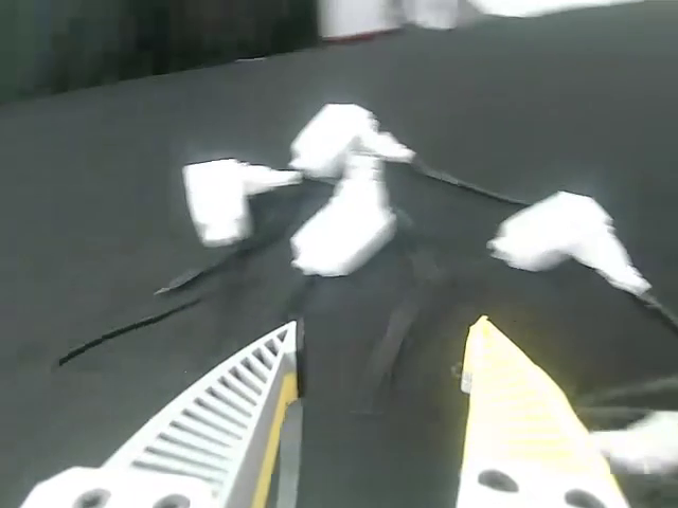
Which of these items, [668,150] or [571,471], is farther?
[668,150]

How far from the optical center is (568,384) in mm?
239

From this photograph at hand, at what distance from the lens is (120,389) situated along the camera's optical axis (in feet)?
0.800

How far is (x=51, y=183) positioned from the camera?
13.09 inches

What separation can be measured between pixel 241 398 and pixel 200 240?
0.710ft

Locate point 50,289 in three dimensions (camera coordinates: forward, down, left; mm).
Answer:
(281, 24, 161)

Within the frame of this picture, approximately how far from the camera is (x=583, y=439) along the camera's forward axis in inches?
3.18

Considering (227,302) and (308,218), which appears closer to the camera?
(227,302)

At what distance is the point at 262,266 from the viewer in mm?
285

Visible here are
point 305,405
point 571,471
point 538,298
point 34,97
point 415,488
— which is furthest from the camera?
point 34,97

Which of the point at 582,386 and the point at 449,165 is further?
the point at 449,165

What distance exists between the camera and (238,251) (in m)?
0.292

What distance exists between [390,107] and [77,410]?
0.935ft

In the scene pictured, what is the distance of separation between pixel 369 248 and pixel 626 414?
0.153 m

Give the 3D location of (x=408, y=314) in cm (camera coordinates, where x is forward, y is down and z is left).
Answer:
(26.3, 3.7, -4.4)

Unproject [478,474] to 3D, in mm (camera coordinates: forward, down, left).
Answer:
(75, 35, -23)

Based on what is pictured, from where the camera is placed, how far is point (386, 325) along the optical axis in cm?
26.0

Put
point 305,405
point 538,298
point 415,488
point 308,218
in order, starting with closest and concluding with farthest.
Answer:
point 415,488 < point 305,405 < point 538,298 < point 308,218

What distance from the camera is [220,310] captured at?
268 mm

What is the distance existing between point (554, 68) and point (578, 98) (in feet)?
0.133

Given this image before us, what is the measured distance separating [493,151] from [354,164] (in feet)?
0.321

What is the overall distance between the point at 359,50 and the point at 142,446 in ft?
1.304

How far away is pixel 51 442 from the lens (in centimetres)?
23.0
